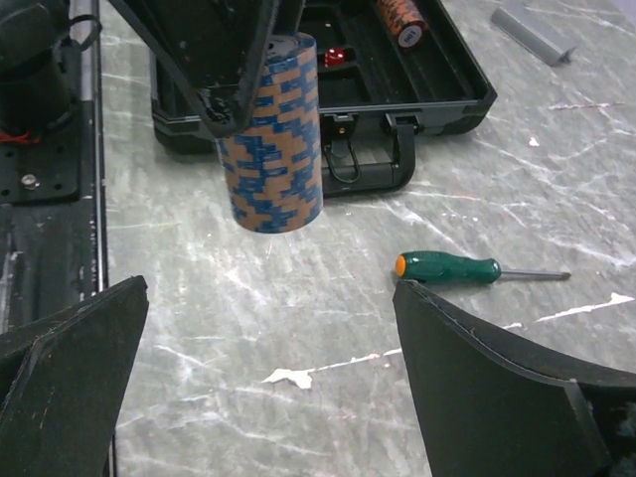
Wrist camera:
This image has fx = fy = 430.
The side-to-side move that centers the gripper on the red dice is 6 centimeters right.
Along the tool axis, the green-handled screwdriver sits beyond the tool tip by 12 centimeters.
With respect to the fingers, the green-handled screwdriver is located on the right.
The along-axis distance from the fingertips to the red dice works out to 35 centimeters.
